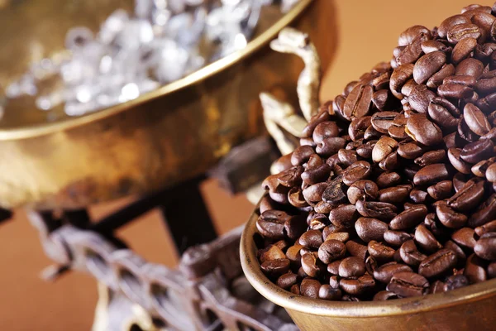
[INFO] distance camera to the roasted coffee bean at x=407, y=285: 23.9cm
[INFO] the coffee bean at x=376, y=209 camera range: 26.0cm
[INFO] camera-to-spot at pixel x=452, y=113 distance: 26.0cm
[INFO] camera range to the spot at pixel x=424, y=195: 25.8cm
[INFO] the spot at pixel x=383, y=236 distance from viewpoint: 26.1cm
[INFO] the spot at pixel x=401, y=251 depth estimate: 24.9cm
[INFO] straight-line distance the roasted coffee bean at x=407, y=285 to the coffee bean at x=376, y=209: 2.9cm
